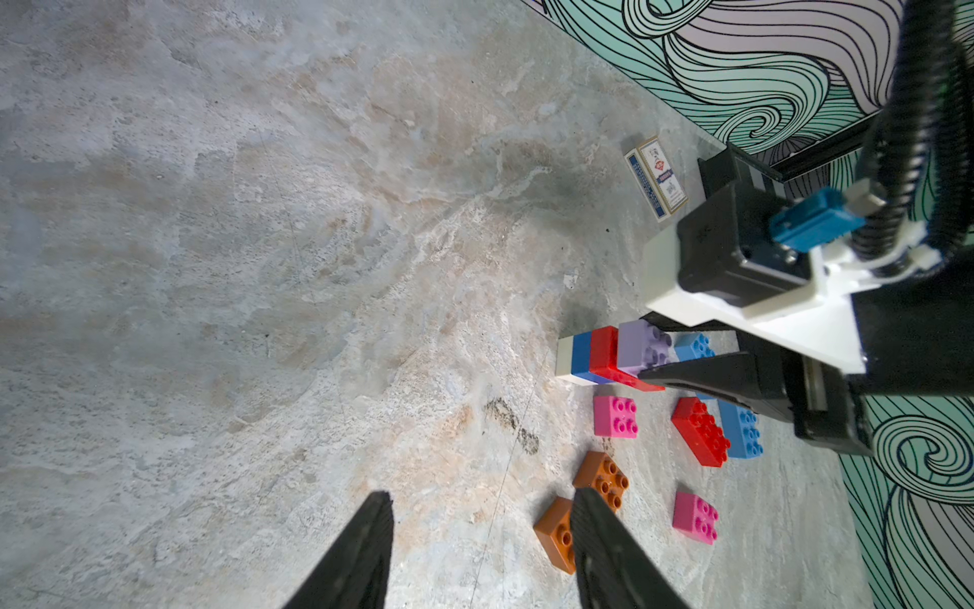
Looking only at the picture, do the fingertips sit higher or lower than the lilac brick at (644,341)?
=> lower
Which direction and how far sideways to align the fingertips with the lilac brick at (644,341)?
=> right: 0.116 m
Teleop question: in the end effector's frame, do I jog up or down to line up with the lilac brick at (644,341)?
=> down
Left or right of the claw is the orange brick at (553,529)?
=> right
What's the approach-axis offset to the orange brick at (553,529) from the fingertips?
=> approximately 0.088 m
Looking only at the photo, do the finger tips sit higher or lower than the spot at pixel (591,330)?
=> lower
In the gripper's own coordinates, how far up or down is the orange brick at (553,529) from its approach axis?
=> down: 0.152 m
